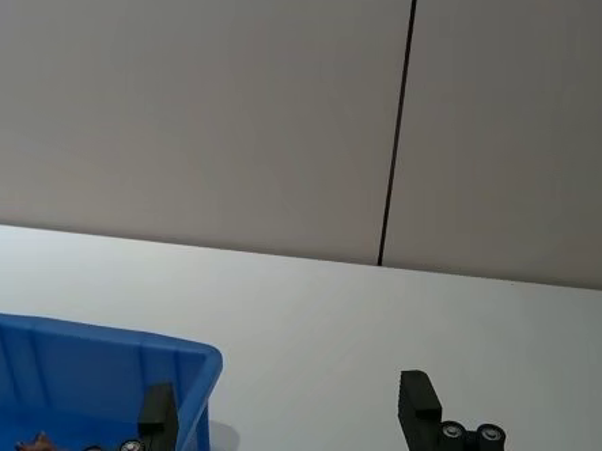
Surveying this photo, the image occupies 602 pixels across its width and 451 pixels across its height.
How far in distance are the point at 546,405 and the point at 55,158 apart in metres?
0.531

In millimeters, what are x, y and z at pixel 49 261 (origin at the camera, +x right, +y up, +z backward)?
(-262, -37, -543)

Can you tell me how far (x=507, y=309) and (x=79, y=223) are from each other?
46.9 cm

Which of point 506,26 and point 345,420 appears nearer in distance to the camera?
point 345,420

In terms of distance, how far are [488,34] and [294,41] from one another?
0.548 ft

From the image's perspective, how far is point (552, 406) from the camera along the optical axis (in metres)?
0.394

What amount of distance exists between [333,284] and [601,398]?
0.793 feet

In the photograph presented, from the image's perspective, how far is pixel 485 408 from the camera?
1.276 ft

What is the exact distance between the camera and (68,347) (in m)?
0.328

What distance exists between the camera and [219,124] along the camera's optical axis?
0.538m

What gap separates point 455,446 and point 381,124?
401mm

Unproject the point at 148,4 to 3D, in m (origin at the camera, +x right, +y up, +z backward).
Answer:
(-0.142, 0.205, -0.501)

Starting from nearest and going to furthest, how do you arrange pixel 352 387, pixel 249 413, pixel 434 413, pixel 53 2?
1. pixel 434 413
2. pixel 249 413
3. pixel 352 387
4. pixel 53 2

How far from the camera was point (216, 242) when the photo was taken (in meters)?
0.594

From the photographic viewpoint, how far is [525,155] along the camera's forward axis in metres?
0.505

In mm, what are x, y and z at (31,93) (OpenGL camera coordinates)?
(-281, 139, -551)

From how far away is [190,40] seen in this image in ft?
1.667

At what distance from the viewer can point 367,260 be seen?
575 millimetres

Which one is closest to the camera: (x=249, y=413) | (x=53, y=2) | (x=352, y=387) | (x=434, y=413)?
(x=434, y=413)

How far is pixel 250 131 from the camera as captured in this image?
53.6cm

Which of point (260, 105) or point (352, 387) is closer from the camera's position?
point (352, 387)

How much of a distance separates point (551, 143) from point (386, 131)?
147mm
